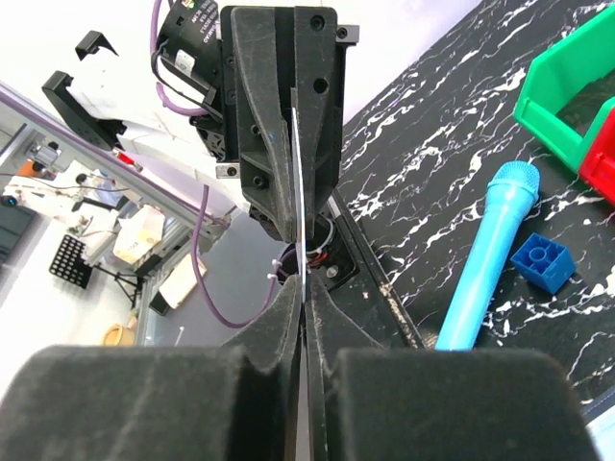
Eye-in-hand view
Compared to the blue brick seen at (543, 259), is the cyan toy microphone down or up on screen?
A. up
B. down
A
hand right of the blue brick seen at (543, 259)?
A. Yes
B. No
B
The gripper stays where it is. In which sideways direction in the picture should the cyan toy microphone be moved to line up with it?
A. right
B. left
B
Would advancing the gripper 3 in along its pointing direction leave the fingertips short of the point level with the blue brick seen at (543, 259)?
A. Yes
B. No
A
